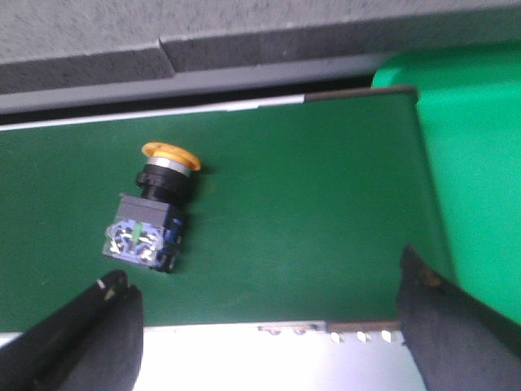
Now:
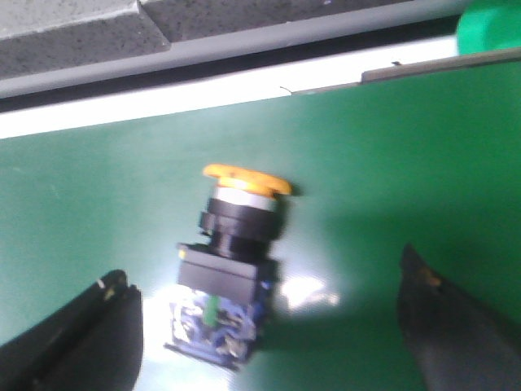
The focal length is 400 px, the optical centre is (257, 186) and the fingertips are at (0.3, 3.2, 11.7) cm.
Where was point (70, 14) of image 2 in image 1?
[111, 44]
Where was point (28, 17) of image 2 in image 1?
[80, 45]
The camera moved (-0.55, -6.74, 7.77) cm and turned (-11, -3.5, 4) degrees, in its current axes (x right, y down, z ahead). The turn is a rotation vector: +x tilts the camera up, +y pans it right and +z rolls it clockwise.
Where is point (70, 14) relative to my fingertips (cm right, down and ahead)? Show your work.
Same point in image 1: (111, 44)
Lens distortion: small
With the camera's turn undone = (111, 44) rotated by (11, 3.5, -4) degrees = (114, -35)
Shift in y = -35 − 14 = -49 px
Pixels from centre = -35 − 186 = -221 px
Depth = (focal length × move down − pixels from centre × move ahead) / shift = (400 × (-6.74) − (-221) × 7.77) / (-49) = (-2696 − (-1717.17)) / (-49) = -978.83 / (-49) = 20.0 cm
Right of the camera = (x − centre x) × depth / focal length = (70 − 257) × 20.0 / 400 = -9.3 cm
Down from the camera = (y − centre y) × depth / focal length = (14 − 186) × 20.0 / 400 = -8.6 cm
Offset = (right, down, depth) − fingertips = (-9.3, -8.6, 20.0) − (0.3, 3.2, 11.7) = (-9.6, -11.8, 8.3) cm
Would the fingertips close on that exact spot? no
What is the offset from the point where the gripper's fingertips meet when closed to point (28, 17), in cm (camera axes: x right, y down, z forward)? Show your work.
Same point in image 1: (80, 45)
Lens distortion: small
With the camera's turn undone = (80, 45) rotated by (11, 3.5, -4) degrees = (82, -30)
Shift in x = 82 − 28 = 54 px
Pixels from centre = 82 − 257 = -175 px
Depth = (focal length × move right − pixels from centre × move ahead) / shift = (400 × (-0.55) − (-175) × 7.77) / 54 = (-220 − (-1359.75)) / 54 = 1139.75 / 54 = 21.1 cm
Right of the camera = (x − centre x) × depth / focal length = (28 − 257) × 21.1 / 400 = -12.1 cm
Down from the camera = (y − centre y) × depth / focal length = (17 − 186) × 21.1 / 400 = -8.9 cm
Offset = (right, down, depth) − fingertips = (-12.1, -8.9, 21.1) − (0.3, 3.2, 11.7) = (-12.4, -12.1, 9.4) cm
Would the fingertips close on that exact spot? no
